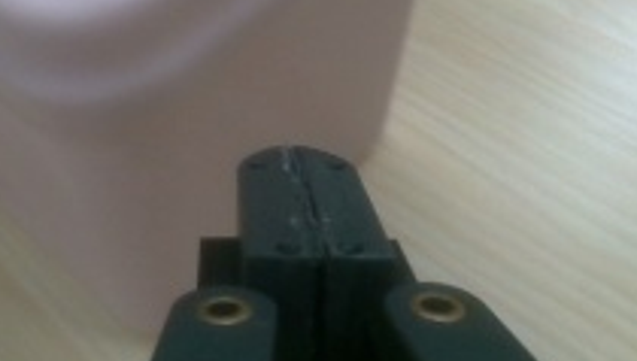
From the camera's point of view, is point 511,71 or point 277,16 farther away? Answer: point 511,71
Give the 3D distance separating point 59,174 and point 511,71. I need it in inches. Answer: 9.3 inches
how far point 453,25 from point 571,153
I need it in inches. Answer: 3.6 inches
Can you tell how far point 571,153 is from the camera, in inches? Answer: 12.0 inches
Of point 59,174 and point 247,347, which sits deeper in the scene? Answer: point 59,174
